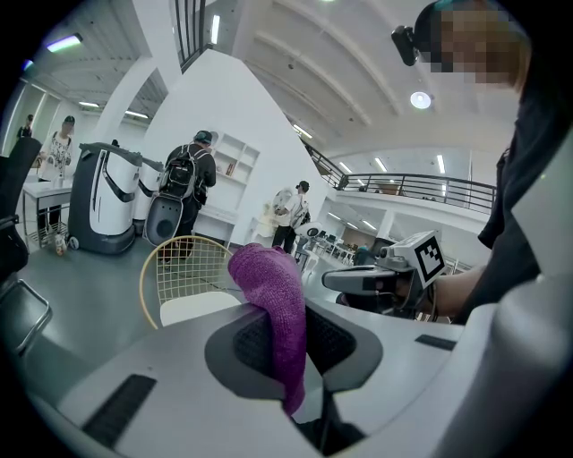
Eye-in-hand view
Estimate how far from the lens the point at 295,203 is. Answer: around 2622 mm
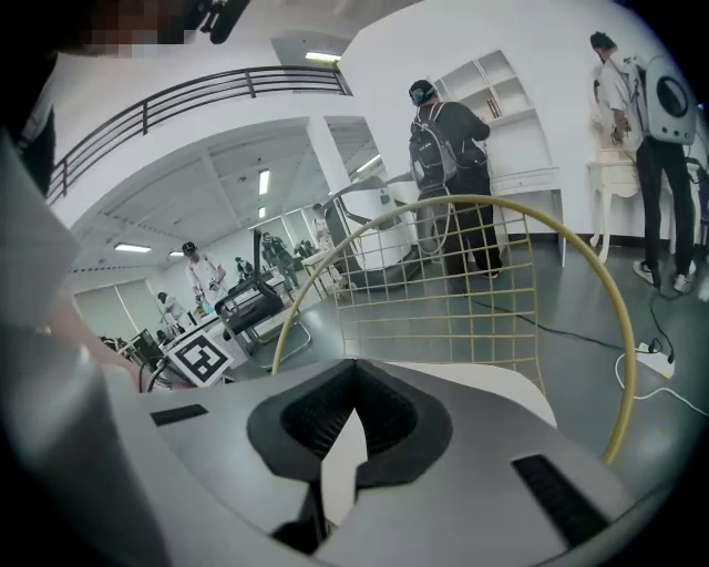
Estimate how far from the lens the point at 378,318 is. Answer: around 1323 mm
